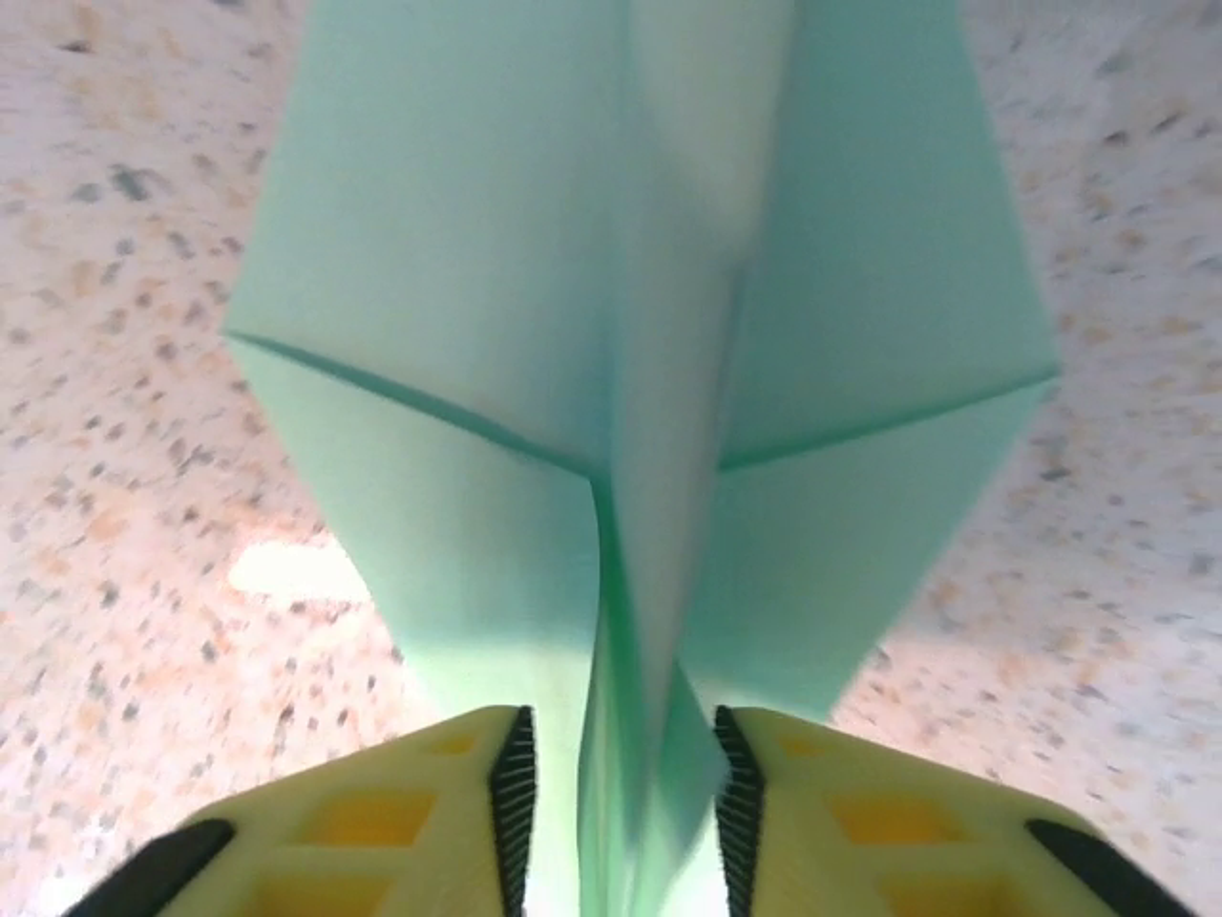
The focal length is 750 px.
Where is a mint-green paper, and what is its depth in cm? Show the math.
Location: (638, 333)
Opposite edges: (294, 458), (999, 458)
Apparent size = 999 - 294 = 705 px
Actual size ~ 9.8 cm
Distance from the camera = focal length * actual size / apparent size = 750 * 9.8 / 705 = 10.4 cm
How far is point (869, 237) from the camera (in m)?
0.09
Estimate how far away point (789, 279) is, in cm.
9.5
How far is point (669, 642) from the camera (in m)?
0.11
